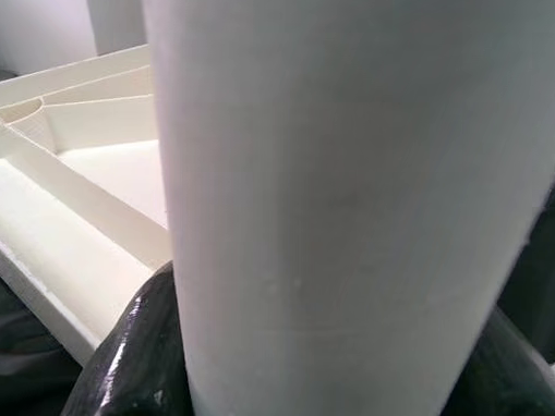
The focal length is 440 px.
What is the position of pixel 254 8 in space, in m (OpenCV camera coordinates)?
(-0.002, -0.020, 0.044)

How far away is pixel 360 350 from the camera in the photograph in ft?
0.167

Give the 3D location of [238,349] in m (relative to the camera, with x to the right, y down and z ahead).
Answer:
(-0.005, 0.017, 0.052)

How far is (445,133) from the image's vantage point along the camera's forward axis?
48 millimetres

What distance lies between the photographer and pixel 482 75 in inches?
1.84

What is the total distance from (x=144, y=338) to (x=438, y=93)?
0.157 ft

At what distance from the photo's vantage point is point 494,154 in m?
0.052

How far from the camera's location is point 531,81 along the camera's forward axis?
0.161ft

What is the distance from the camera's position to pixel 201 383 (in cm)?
5.7

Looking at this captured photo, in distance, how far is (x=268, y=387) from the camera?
2.05 inches

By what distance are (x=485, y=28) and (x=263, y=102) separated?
23 millimetres

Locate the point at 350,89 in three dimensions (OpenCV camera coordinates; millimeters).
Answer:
(7, -12, 44)

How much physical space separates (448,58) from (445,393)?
4.2 centimetres

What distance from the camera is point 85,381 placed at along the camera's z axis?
0.192ft

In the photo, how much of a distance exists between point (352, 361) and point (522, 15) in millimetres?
40

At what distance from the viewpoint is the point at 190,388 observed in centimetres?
6.0
